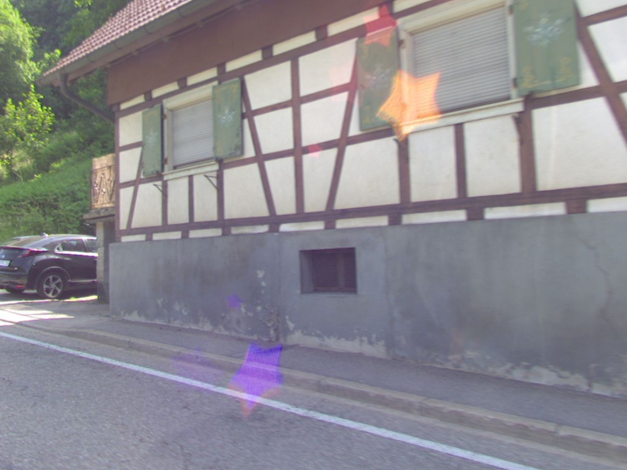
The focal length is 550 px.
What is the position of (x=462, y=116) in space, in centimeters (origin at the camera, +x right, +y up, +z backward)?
(146, 114, -558)

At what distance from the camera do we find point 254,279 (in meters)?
6.99

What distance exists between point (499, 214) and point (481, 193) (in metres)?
0.27

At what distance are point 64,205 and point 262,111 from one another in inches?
581

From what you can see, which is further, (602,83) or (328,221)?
(328,221)

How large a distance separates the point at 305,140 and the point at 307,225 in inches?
38.9

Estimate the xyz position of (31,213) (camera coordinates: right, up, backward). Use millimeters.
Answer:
(-9900, 723, -18760)

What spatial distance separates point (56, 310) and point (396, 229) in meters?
8.72

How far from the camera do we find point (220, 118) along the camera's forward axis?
292 inches

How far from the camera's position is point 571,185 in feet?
16.2

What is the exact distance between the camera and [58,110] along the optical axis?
6158cm

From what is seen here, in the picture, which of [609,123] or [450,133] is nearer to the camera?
[609,123]

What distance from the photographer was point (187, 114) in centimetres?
805

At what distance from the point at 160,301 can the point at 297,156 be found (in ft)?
10.2

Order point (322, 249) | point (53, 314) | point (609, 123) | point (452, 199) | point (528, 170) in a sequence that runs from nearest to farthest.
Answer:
1. point (609, 123)
2. point (528, 170)
3. point (452, 199)
4. point (322, 249)
5. point (53, 314)

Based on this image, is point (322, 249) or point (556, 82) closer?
point (556, 82)

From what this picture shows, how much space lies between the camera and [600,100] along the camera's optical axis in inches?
190

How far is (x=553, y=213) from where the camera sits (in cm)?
503

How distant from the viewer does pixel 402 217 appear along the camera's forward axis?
19.2 ft

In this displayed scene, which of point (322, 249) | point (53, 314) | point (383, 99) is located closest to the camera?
point (383, 99)

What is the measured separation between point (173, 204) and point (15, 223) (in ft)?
41.5

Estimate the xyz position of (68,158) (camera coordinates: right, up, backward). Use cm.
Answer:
(-1602, 489, -3500)

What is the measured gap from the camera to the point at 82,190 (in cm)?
2170
